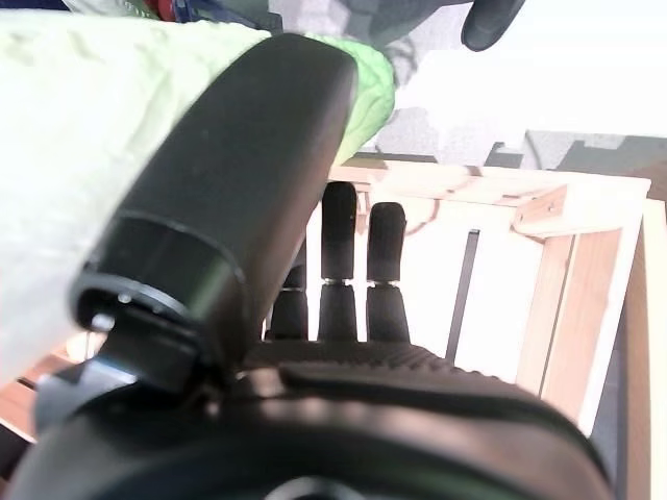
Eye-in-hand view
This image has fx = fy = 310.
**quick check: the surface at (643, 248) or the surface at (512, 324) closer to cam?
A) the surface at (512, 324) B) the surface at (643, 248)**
B

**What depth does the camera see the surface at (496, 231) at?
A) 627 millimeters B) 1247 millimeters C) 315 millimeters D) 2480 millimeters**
C

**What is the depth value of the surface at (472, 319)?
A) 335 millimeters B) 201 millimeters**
A

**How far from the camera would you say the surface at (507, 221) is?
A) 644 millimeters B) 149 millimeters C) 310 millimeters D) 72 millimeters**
C

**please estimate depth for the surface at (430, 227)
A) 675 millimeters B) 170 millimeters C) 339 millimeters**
C

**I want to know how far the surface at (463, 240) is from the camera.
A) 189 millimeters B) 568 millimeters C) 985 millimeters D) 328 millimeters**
D

